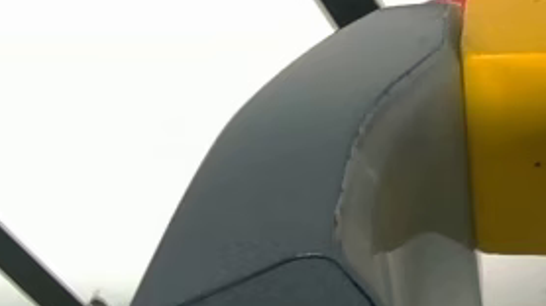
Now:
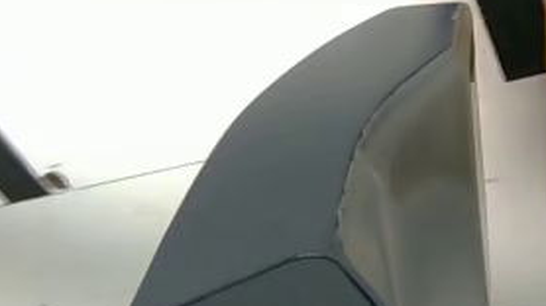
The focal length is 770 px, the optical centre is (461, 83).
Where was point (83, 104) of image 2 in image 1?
[111, 240]
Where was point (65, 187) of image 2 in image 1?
out of view
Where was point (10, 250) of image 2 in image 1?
out of view
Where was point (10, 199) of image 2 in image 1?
out of view
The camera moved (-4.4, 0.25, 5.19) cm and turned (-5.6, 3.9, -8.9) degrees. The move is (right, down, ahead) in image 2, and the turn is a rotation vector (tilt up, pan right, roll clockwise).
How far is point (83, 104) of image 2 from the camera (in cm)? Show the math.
Same point in image 1: (111, 240)
Lens distortion: small
Corrected for the turn = (111, 240) rotated by (5.6, -3.9, 8.9) degrees = (35, 106)
Parallax in x = 35 - 83 = -48 px
Pixels from centre = 35 - 461 = -426 px
Depth = (focal length * move right - pixels from centre * move ahead) / parallax = (770 * (-4.4) - (-426) * 5.19) / (-48) = (-3388 - (-2210.94)) / (-48) = -1177.06 / (-48) = 24.5 cm
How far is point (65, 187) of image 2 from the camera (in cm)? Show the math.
Same point in image 1: out of view, so can't triangulate
Estimated depth ≈ 26.6 cm
